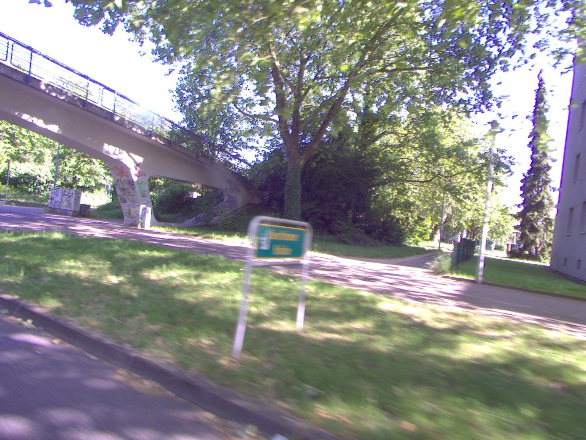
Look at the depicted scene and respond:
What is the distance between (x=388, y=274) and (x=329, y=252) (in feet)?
16.0

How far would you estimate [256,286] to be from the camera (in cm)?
694

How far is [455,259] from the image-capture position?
12.7 m

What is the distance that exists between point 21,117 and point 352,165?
18179 millimetres

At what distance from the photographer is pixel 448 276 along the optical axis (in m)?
11.4

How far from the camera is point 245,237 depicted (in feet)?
55.2

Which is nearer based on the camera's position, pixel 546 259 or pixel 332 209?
pixel 332 209

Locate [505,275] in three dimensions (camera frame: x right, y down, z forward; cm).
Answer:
(797, 198, 1395)

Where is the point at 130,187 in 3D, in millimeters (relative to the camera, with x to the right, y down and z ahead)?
(-8256, -1599, 19967)

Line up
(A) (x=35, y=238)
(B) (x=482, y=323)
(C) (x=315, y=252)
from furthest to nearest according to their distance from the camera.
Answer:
(C) (x=315, y=252), (A) (x=35, y=238), (B) (x=482, y=323)

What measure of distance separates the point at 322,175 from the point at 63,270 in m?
19.6

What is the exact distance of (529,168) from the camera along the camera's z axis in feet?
96.7

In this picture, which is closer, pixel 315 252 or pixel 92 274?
pixel 92 274

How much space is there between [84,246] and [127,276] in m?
3.29

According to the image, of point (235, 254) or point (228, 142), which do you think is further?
point (228, 142)

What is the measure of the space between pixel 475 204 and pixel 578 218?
293 inches

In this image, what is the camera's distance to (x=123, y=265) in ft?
25.6

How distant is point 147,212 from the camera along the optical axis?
18.2 metres

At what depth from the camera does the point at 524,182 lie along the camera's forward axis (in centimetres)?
2983

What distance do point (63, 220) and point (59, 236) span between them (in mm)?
8251

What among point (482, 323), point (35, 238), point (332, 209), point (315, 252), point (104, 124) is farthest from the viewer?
point (332, 209)

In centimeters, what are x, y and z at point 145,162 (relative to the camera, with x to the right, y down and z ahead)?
(-759, -284, 2016)

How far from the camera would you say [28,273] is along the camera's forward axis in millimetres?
6197
